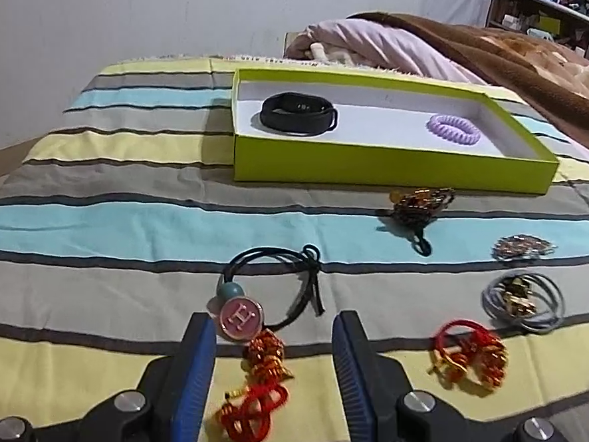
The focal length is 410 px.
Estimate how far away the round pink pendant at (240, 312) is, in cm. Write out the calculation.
Physical size ≈ 2.1 cm
Edge pixels: (240, 296), (240, 341)
Size in the image = 341 - 296 = 45 px
Depth = focal length × physical size / size in the image = 410 × 2.1 / 45 = 19.1 cm
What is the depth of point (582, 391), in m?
0.156
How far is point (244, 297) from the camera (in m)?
0.188
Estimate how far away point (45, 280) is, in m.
0.194
